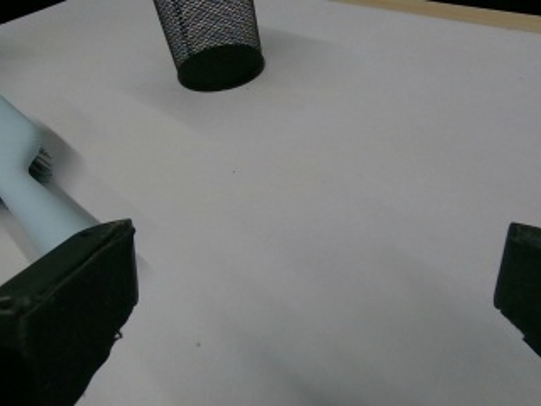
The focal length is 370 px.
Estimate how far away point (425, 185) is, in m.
0.213
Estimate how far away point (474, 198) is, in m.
0.202
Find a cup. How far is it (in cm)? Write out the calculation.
Position in the image: (212, 38)
Opposite edges: (168, 45), (259, 45)
Apparent size = 259 - 168 = 91 px
Real size ≈ 7.7 cm
Depth = focal length * real size / apparent size = 370 * 7.7 / 91 = 31.3 cm
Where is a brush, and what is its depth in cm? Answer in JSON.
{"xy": [0, 170], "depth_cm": 22.5}
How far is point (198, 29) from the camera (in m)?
0.288
